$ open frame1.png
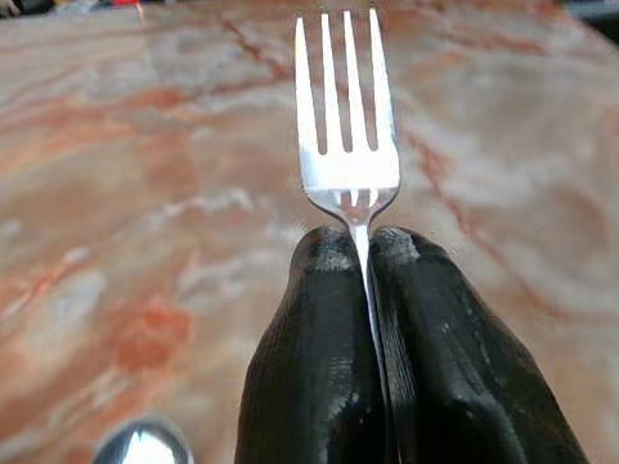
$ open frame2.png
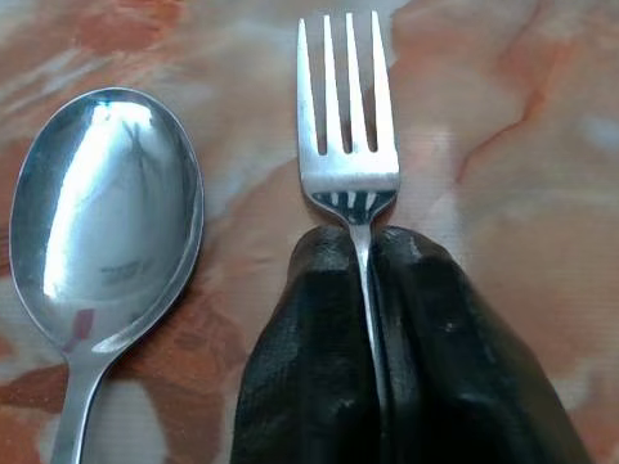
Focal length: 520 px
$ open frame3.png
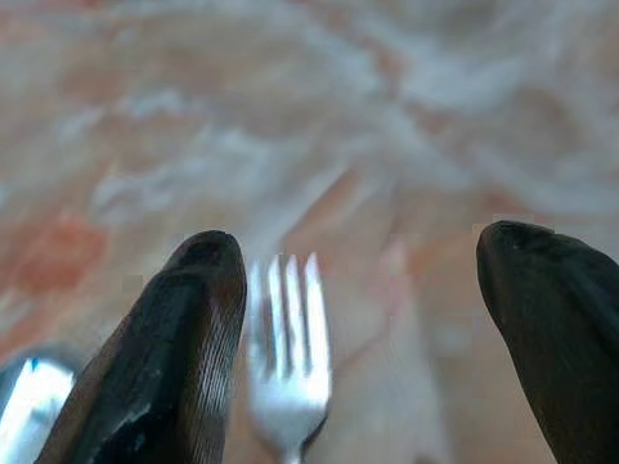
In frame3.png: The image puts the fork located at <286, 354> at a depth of 0.157 meters.
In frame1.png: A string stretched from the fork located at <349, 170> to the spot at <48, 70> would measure 0.548 meters.
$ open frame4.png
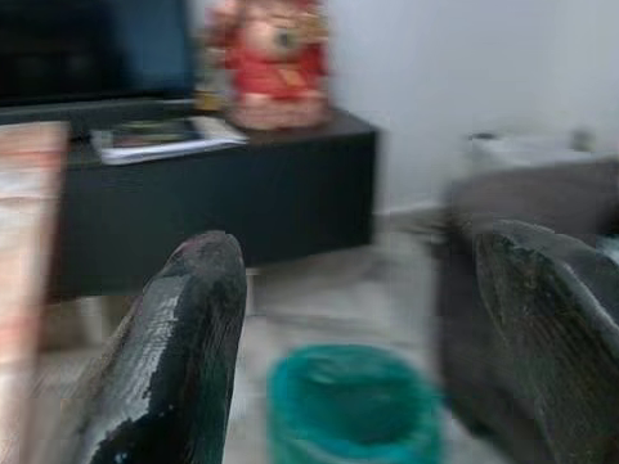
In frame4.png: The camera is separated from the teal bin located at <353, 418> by 0.993 meters.
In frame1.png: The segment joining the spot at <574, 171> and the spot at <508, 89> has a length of 0.124 meters.
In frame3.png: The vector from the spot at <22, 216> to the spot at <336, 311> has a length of 0.137 meters.
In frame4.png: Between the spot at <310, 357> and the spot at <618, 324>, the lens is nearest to the spot at <618, 324>.
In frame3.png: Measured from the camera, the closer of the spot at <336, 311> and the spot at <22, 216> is the spot at <336, 311>.
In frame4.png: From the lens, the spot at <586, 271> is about 0.071 meters away.
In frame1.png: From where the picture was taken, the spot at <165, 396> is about 0.211 meters away.
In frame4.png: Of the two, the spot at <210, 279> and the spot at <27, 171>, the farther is the spot at <27, 171>.
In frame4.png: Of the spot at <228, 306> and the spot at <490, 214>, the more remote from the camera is the spot at <490, 214>.
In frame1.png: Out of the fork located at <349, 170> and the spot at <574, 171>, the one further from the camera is the spot at <574, 171>.
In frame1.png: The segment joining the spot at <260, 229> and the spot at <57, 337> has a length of 0.113 meters.
